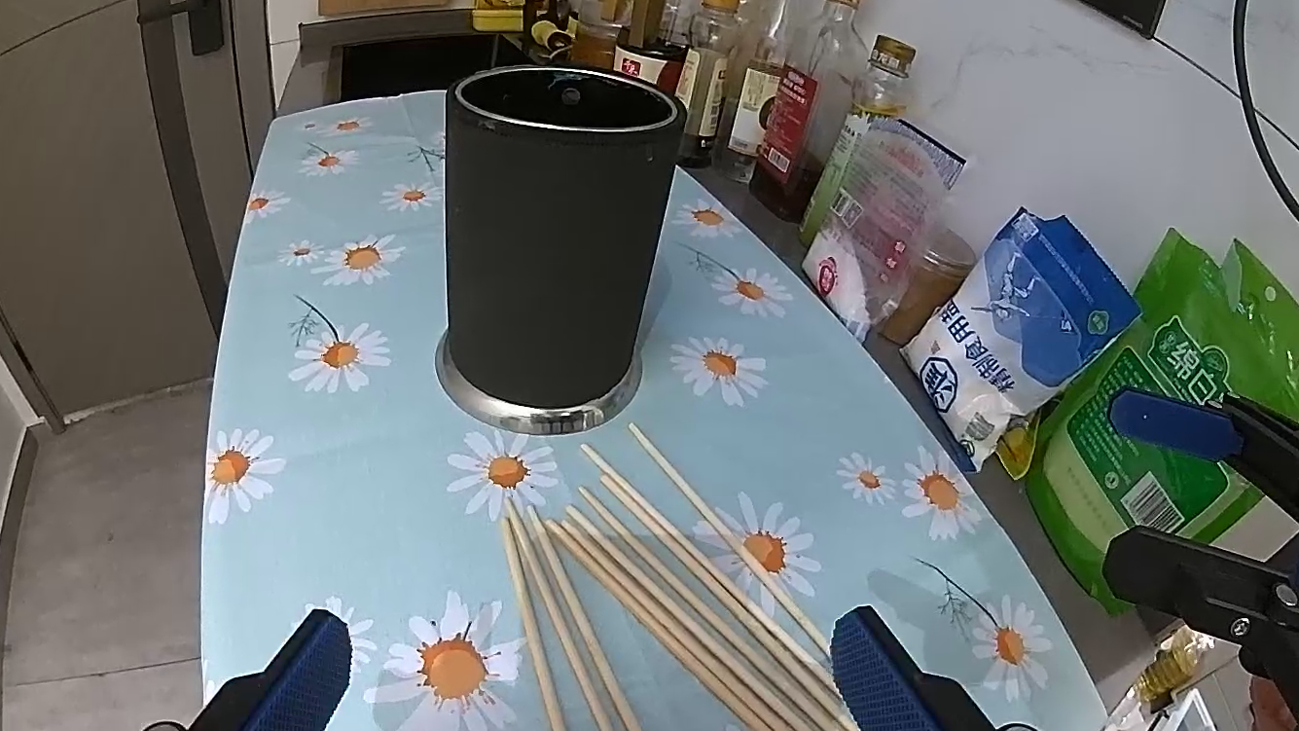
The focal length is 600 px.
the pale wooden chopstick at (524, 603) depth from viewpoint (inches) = 9.8
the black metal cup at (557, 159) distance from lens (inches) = 8.2
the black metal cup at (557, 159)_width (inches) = 3.8
